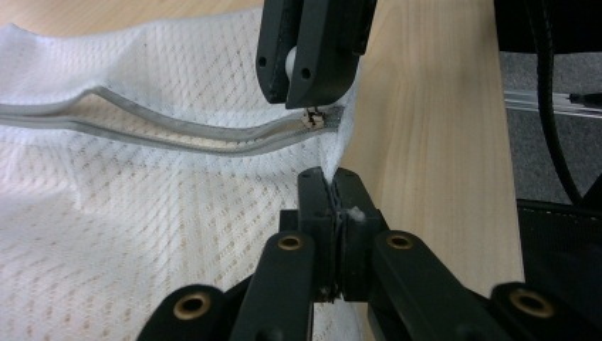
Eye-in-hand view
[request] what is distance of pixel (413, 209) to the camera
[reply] 5 inches
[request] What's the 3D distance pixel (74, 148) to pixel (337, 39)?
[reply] 6 inches
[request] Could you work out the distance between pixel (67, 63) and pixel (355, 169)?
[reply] 8 inches
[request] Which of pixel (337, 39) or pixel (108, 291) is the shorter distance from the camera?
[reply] Pixel (337, 39)
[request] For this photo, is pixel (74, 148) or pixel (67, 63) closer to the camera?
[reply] Pixel (74, 148)
